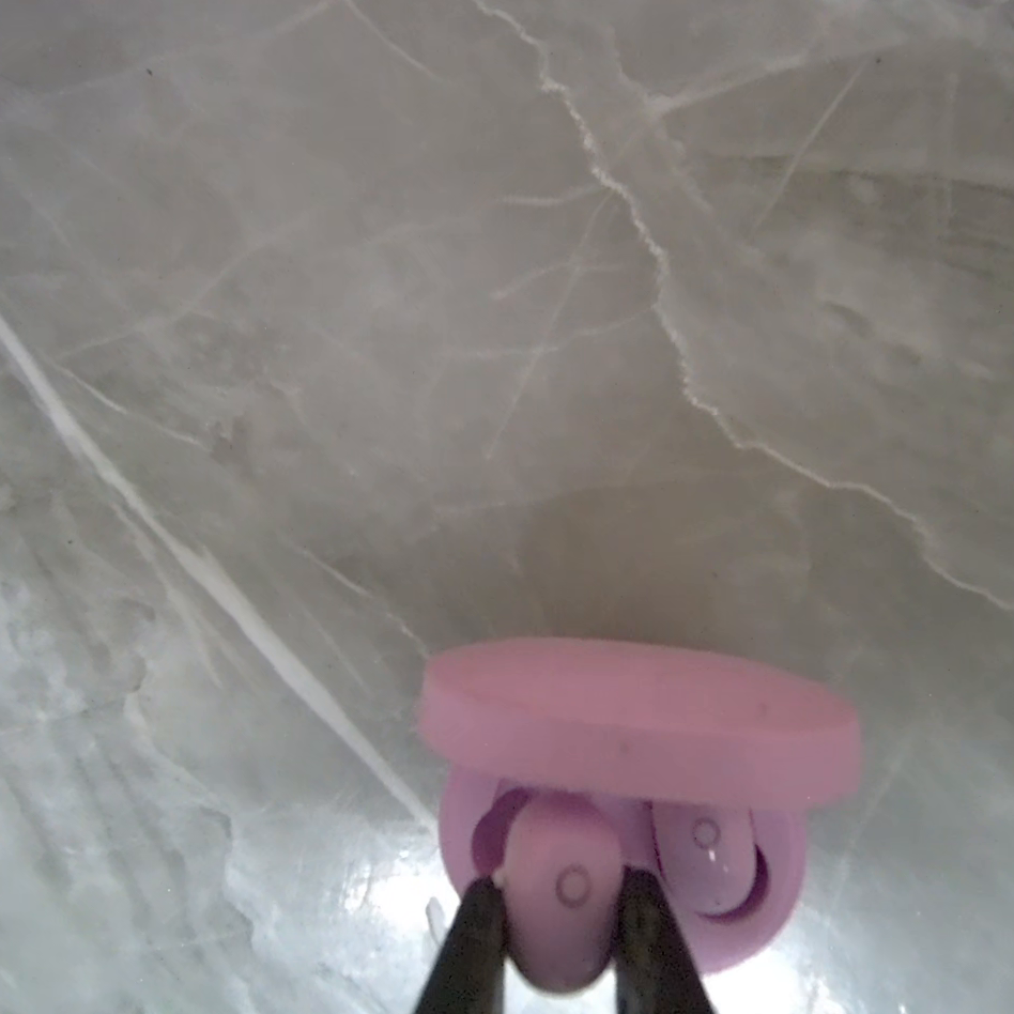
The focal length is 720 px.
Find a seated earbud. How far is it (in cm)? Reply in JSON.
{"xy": [703, 836], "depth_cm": 10.6}
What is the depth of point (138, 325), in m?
0.143
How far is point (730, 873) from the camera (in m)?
0.106
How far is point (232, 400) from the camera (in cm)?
14.2
